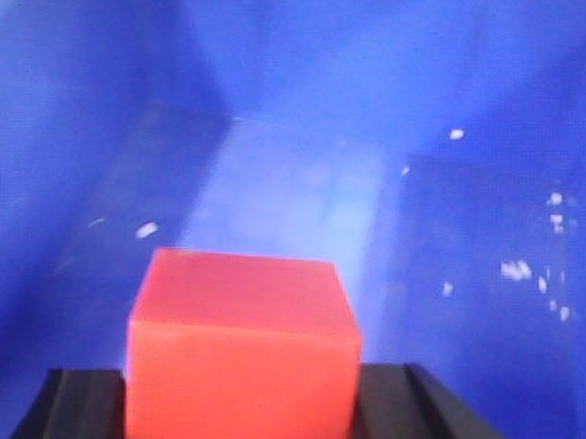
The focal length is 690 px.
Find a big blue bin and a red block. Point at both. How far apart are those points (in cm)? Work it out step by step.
Big blue bin: pixel (423, 103), depth ≈ 47.2 cm
Red block: pixel (243, 342), depth ≈ 10.1 cm
Difference across the image ≈ 16.3 cm
Depth difference = 47.2 − 10.1 = 37.1 cm
Distance = √(difference across the image² + depth difference²) = √(16.3² + 37.1²) = 40.5 cm
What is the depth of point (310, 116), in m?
0.50
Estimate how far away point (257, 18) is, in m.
0.46
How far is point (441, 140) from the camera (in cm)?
48.7
